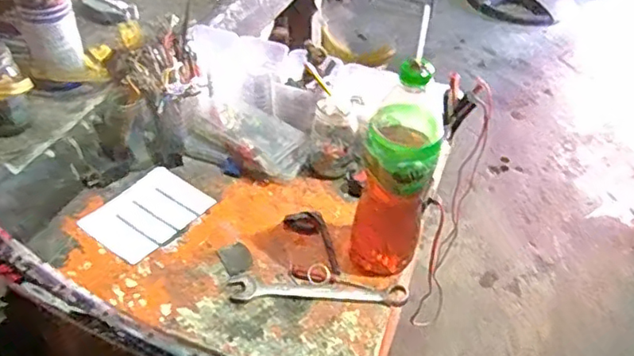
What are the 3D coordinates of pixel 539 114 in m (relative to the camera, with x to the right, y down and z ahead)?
(0.681, -0.194, 1.769)

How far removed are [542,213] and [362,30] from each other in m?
1.087

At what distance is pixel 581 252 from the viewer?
138.4 centimetres

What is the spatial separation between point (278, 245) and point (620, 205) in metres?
1.154

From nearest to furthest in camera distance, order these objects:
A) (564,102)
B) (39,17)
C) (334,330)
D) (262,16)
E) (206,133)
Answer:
(334,330), (39,17), (206,133), (262,16), (564,102)

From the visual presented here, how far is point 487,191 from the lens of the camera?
150.3cm

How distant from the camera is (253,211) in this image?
76.8cm

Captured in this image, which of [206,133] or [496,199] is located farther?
[496,199]

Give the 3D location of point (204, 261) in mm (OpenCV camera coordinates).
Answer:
(-137, 101, 703)

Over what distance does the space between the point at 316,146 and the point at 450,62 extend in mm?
1323

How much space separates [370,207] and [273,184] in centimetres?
19.1

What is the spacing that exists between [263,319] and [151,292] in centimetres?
13.5

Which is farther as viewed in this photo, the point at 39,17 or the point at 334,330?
the point at 39,17

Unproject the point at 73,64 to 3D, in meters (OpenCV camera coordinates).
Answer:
(-0.340, -0.158, 0.804)

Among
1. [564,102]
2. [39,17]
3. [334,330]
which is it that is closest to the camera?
[334,330]

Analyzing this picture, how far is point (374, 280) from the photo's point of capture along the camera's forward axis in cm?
69.3

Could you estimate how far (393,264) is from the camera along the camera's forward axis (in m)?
0.680

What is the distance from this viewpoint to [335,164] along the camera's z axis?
2.637 feet

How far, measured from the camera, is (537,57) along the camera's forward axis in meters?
2.003

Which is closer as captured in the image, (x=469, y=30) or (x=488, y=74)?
(x=488, y=74)

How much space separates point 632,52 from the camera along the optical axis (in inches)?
83.52

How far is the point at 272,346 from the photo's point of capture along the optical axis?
619 mm

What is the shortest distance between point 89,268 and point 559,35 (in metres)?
1.959
